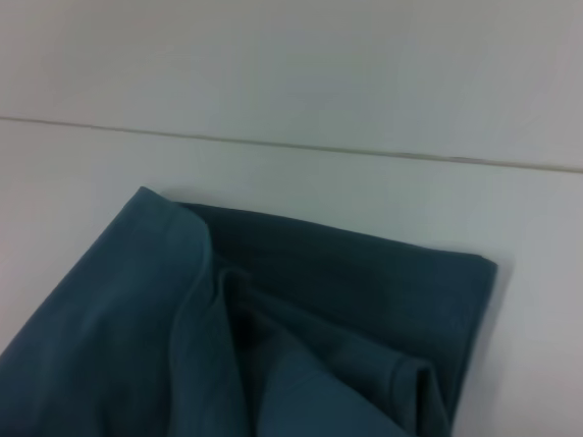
(1) What's the z-distance of the spot at pixel 448,57 from the camera? Answer in centimetres. Return JSON.
Solution: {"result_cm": 37.9}
(2) If you measured from the camera, how much farther would the spot at pixel 471,90 be than the spot at pixel 481,337? Answer in centimetres. Return JSON.
Solution: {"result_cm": 7.9}
(3) Give me the depth of the spot at pixel 245,406. Answer in centimetres. Return JSON.
Solution: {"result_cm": 26.7}
(4) I'm checking: the spot at pixel 219,288 further than 70 cm from the camera? Return JSON.
Solution: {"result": false}
(5) Range to the spot at pixel 339,276? Answer in centimetres. Return JSON.
Solution: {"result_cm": 31.8}
